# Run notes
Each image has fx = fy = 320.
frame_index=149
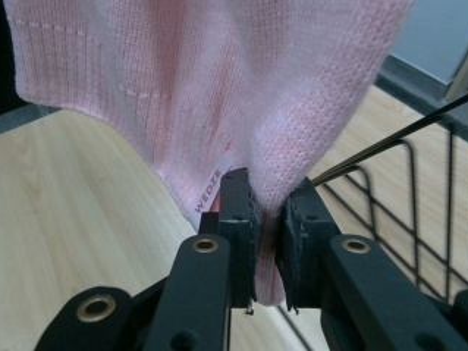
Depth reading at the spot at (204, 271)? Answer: 61 mm
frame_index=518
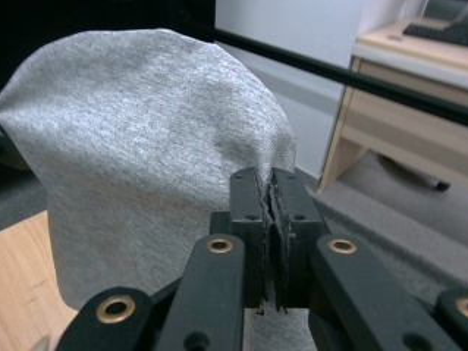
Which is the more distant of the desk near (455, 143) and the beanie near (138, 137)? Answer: the desk
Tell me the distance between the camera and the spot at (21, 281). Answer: 473 mm
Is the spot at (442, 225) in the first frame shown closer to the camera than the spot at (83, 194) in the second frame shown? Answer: no
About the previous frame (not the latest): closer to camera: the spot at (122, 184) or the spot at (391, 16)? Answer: the spot at (391, 16)
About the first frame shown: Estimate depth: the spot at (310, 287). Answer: 78 mm
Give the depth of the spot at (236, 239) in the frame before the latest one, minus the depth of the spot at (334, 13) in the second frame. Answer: -1087 mm
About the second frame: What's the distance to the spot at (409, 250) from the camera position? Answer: 1313 mm
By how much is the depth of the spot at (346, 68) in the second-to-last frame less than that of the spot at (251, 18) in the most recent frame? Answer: 1336 mm
